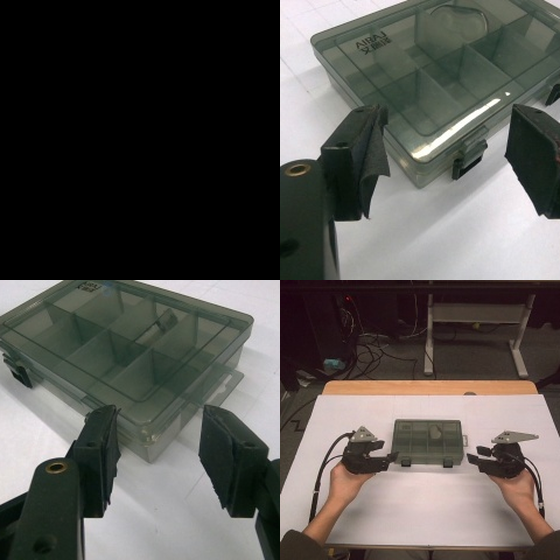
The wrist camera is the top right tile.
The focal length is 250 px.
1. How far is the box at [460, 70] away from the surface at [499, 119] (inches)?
~2.4 in
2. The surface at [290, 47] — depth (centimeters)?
~24.7 cm
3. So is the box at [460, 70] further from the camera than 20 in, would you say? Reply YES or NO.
NO
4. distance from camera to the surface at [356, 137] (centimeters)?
~8.4 cm
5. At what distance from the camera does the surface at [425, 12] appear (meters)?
~0.226 m
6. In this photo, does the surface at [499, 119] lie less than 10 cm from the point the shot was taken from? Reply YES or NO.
NO
